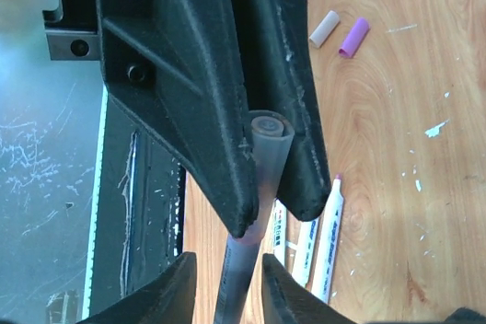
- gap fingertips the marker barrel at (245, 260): 0.034 m
